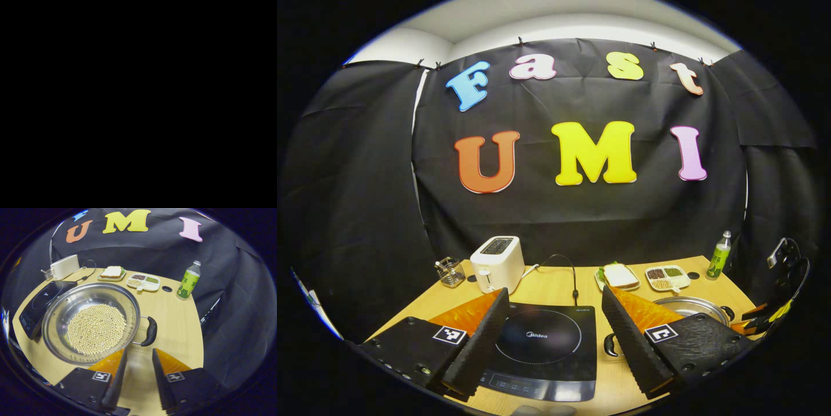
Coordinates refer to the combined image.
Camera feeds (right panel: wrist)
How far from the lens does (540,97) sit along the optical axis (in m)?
0.672

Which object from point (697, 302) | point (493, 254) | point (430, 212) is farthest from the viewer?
point (430, 212)

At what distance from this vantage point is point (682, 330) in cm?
5.3

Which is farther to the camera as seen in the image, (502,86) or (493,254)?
(502,86)

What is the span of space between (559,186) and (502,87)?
2.006 ft

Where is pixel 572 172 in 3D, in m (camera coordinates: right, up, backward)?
(0.073, 0.160, -0.729)

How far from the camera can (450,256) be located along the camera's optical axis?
83.2 cm

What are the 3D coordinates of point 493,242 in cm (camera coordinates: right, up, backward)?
(-21.4, -13.3, -61.3)

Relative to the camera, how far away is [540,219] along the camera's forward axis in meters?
0.770

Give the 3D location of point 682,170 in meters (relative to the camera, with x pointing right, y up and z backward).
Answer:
(0.563, 0.190, -0.655)

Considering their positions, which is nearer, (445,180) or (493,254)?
(493,254)

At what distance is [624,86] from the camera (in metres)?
0.621

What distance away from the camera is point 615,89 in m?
0.632

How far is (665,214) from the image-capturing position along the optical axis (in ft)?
2.313

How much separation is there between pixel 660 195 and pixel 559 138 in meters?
0.504

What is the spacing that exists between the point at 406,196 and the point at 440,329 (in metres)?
0.904

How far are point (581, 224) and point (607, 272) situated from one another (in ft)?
0.867

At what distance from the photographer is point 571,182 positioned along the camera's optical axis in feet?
2.418

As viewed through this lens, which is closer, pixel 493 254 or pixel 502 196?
pixel 493 254

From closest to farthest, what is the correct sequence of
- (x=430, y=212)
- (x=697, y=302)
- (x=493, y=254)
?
(x=697, y=302), (x=493, y=254), (x=430, y=212)

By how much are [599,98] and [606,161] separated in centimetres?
32.9

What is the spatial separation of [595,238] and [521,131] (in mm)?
608

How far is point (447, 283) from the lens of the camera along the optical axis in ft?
1.693
